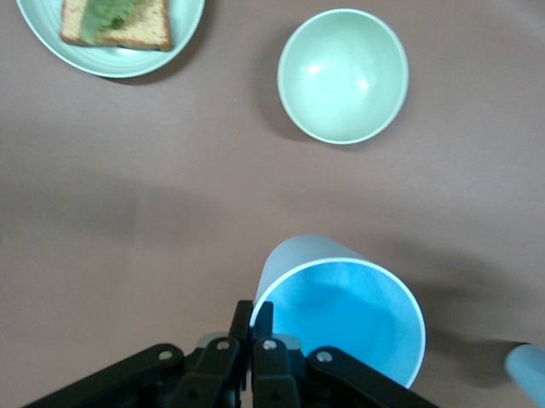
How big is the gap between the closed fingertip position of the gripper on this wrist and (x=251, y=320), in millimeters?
29

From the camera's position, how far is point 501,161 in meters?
0.418

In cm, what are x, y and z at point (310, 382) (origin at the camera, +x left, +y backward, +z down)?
(-1.2, -10.8, 5.8)

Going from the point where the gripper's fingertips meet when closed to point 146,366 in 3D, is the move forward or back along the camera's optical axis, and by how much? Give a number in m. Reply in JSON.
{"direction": "back", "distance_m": 0.061}

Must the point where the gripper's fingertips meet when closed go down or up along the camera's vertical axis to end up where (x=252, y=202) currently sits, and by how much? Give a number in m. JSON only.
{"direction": "up", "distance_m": 0.068}

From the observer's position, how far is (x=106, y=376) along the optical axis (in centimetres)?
9.9

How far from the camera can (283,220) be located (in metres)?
0.419

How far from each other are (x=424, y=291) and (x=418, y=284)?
0.53 inches

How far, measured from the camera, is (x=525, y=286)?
0.449m

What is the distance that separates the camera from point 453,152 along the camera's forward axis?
1.356 ft

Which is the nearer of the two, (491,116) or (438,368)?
(491,116)

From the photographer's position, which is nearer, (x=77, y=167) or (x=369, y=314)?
(x=369, y=314)

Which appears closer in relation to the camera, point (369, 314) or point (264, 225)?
point (369, 314)

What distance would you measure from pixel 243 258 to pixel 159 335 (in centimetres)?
15.5

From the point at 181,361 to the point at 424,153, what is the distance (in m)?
0.391

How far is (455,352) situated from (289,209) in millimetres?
314

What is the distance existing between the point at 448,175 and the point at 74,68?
1.542 ft

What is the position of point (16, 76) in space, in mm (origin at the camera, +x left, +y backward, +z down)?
(298, -377, -151)

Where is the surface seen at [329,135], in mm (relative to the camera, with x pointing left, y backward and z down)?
(-61, -368, -81)

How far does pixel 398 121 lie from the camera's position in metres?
0.404

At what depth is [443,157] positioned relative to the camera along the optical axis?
41.4cm

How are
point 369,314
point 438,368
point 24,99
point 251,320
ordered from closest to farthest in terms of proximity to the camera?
point 251,320 < point 369,314 < point 24,99 < point 438,368

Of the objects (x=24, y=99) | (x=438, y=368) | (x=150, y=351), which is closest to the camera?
(x=150, y=351)

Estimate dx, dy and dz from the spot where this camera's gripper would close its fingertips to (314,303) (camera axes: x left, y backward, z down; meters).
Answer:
(-0.038, -0.063, 0.004)

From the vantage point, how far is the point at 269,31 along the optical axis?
0.380m

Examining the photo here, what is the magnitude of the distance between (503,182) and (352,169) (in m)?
0.199

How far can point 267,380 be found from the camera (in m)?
0.092
